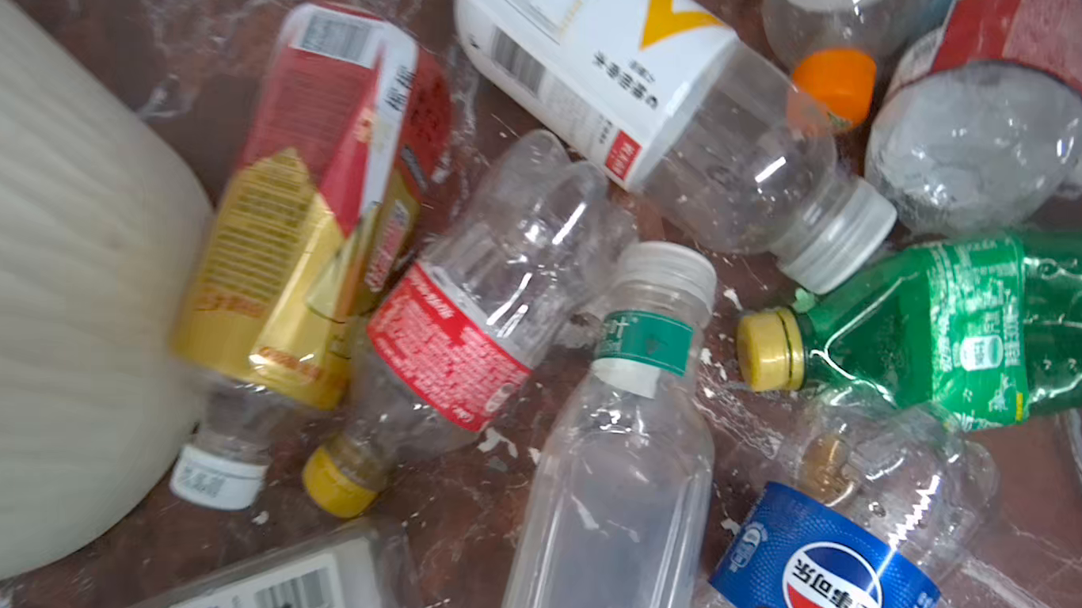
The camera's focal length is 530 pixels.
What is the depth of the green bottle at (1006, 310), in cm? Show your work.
Real size ≈ 6.2 cm
Edges: (995, 235), (1023, 419)
Size in the image = √((1023 − 995)² + (419 − 235)²) = 186 px
Distance = focal length × real size / size in the image = 530 × 6.2 / 186 = 17.7 cm
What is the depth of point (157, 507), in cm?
24.2
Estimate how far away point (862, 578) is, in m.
0.157
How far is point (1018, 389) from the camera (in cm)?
18.7
